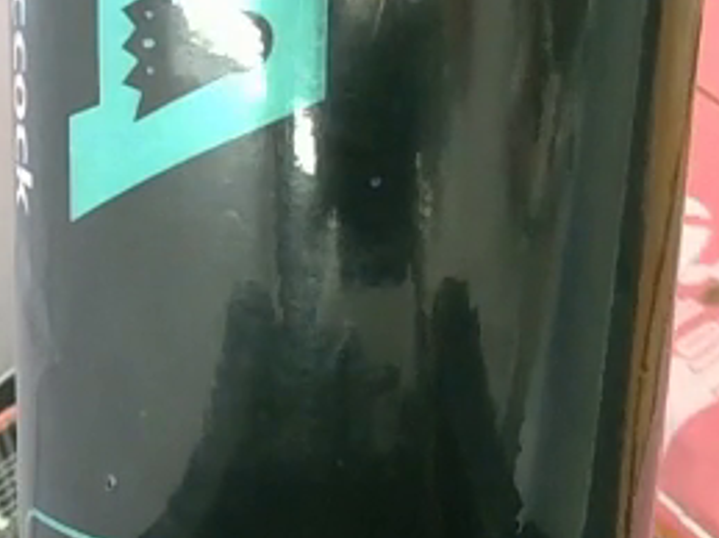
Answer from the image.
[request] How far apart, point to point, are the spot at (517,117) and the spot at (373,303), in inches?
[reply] about 0.7 inches
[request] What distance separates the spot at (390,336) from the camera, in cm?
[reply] about 8.8 centimetres
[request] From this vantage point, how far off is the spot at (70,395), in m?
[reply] about 0.096 metres
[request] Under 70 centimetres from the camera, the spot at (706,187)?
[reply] yes
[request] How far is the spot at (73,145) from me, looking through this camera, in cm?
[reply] about 9.4 centimetres
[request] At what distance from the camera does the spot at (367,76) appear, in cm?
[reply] about 8.7 centimetres
